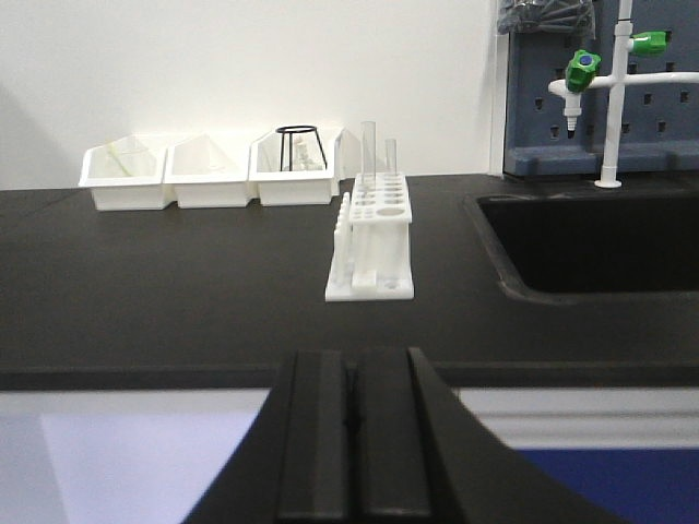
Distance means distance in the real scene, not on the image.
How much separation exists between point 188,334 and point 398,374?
1.590 ft

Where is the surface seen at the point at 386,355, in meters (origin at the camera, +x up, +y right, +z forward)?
(-0.024, 0.008, 0.117)

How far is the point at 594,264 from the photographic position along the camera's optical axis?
3.213ft

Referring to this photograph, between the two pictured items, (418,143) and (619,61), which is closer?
(619,61)

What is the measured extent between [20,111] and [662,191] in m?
1.31

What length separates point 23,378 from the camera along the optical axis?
514mm

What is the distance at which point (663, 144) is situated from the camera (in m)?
1.07

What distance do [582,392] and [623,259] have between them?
0.57 metres

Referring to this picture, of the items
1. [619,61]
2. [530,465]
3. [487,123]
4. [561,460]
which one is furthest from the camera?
[487,123]

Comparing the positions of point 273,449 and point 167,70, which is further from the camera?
point 167,70

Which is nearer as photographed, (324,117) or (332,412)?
(332,412)

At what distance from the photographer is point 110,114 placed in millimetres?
1194

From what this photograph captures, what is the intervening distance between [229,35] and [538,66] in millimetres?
621

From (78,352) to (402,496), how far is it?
53.8 centimetres

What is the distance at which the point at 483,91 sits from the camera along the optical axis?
1.12m

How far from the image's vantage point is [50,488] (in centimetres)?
81.6

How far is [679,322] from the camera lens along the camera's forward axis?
52.9 centimetres

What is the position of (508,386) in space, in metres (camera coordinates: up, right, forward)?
(-0.127, 0.141, 0.483)

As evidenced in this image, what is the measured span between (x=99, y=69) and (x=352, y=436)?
126.3 centimetres

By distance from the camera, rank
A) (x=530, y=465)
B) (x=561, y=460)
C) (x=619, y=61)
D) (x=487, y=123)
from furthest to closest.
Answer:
(x=487, y=123), (x=619, y=61), (x=561, y=460), (x=530, y=465)

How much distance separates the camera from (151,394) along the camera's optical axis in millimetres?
512

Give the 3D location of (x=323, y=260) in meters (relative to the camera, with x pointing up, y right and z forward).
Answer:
(-0.022, -0.034, 0.731)

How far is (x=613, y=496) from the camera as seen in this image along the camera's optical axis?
1.764 feet
